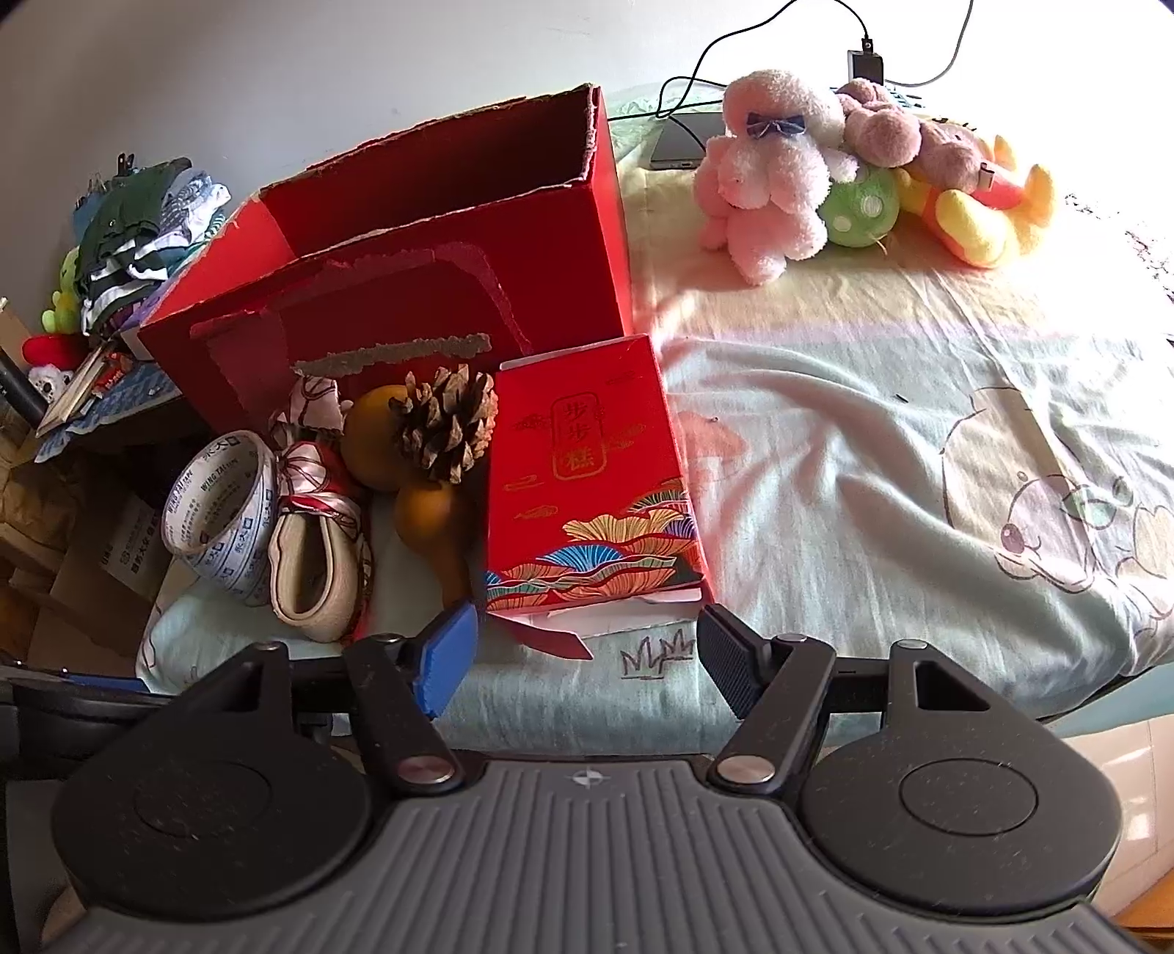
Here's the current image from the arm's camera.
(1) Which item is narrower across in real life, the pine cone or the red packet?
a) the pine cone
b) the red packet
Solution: a)
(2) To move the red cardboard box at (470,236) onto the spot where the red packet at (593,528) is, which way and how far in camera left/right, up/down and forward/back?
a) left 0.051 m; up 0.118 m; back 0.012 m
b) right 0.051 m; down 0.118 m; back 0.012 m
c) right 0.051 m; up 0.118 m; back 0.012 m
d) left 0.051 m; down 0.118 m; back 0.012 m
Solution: b)
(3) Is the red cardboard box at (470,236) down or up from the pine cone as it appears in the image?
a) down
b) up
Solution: b)
